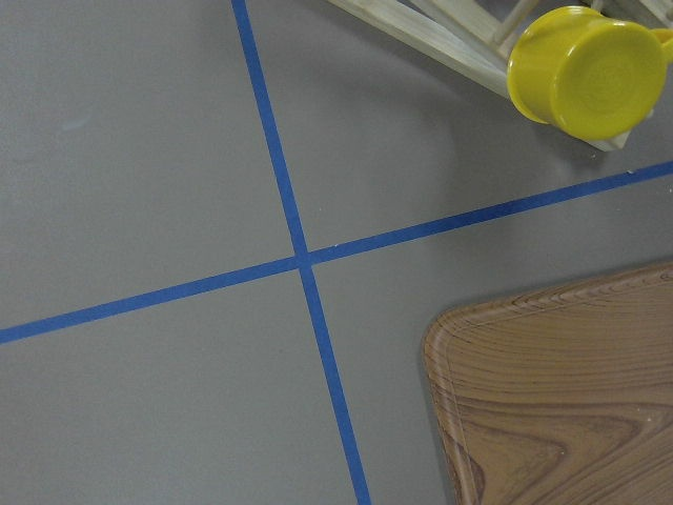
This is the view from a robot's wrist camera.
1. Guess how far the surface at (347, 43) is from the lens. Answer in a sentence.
The surface at (347, 43) lies at roughly 37.4 cm from the camera.
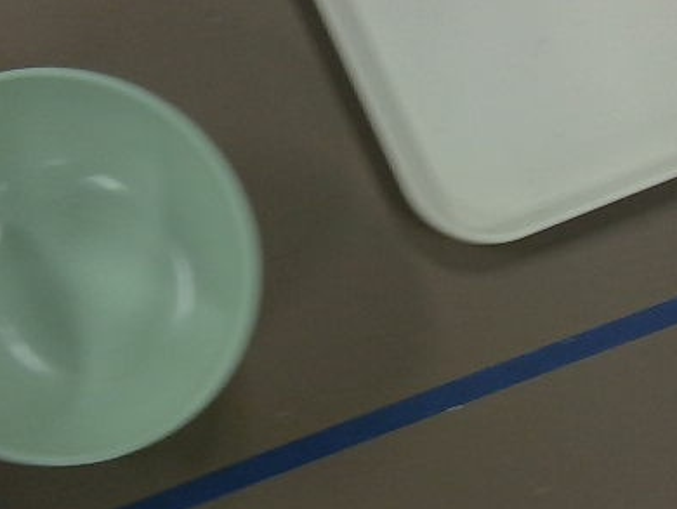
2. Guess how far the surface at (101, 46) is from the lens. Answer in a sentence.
The surface at (101, 46) lies at roughly 34.8 cm from the camera.
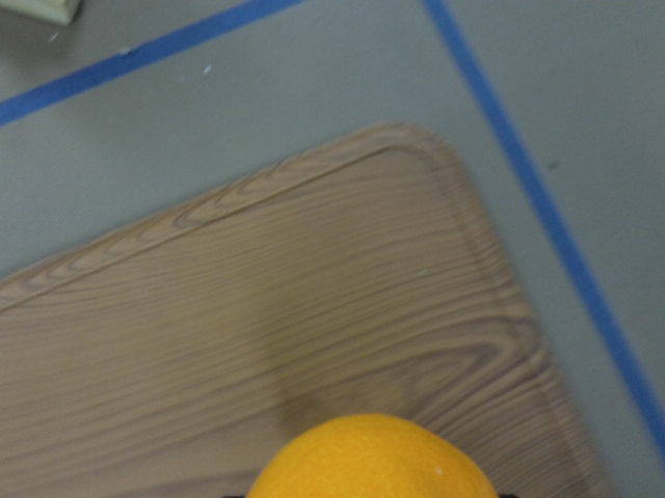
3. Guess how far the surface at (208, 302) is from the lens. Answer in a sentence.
The surface at (208, 302) lies at roughly 17.9 cm from the camera.
